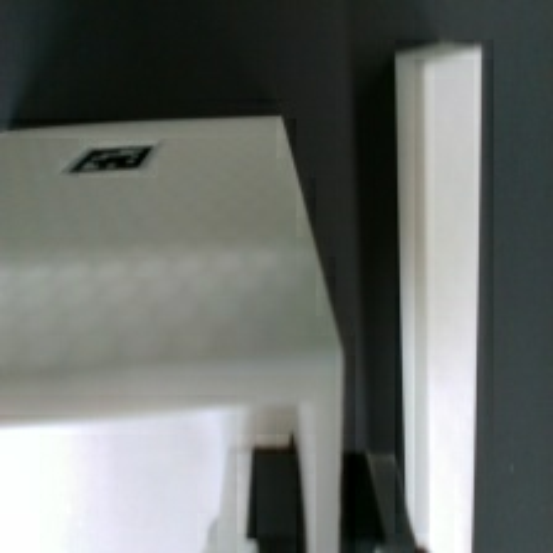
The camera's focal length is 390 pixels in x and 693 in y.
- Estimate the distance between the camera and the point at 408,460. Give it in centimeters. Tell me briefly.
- 19.9 centimeters or so.
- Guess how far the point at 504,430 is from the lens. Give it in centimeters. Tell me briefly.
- 20.3 centimeters.
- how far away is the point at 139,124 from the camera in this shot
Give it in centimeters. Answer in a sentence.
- The camera is 16.1 centimeters from the point at 139,124.
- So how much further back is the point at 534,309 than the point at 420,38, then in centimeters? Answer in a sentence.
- My estimate is 2.8 centimeters.
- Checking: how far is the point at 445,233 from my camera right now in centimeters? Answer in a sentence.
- The camera is 14.8 centimeters from the point at 445,233.
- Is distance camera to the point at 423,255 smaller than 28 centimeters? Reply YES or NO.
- YES
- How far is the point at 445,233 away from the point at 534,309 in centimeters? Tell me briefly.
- Just about 7.7 centimeters.
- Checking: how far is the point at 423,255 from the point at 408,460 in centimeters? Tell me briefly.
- Looks like 7.4 centimeters.
